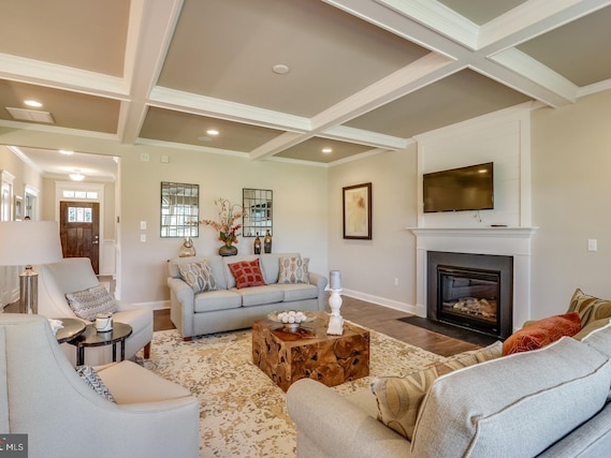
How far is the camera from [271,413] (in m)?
2.23

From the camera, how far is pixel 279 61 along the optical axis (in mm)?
2679

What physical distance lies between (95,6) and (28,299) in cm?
190

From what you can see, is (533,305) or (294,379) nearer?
(294,379)

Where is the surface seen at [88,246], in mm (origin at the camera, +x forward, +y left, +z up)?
(8429, 5493, -435)

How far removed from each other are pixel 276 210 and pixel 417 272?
8.62 feet

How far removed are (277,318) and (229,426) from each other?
1024mm

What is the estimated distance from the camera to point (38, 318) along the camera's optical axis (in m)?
1.13

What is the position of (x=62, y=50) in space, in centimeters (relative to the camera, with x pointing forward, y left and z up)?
(252, 184, 135)

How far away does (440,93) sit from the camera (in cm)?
331

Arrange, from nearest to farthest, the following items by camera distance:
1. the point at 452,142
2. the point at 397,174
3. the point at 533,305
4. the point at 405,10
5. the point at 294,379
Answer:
the point at 405,10 < the point at 294,379 < the point at 533,305 < the point at 452,142 < the point at 397,174

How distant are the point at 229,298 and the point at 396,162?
10.4ft

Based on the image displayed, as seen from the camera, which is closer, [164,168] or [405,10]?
[405,10]

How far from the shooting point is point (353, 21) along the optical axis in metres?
2.18

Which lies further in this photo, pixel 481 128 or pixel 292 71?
pixel 481 128

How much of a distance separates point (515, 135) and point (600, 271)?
158 cm

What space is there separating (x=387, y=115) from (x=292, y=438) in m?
3.33

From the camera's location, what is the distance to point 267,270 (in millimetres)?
4668

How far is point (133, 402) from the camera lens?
1.48m

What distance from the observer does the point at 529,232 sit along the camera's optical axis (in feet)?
11.8

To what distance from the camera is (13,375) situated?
1086 mm

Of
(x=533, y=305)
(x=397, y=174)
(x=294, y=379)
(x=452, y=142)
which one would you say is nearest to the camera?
(x=294, y=379)

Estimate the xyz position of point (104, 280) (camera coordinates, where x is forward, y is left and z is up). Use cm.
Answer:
(777, 468, -120)
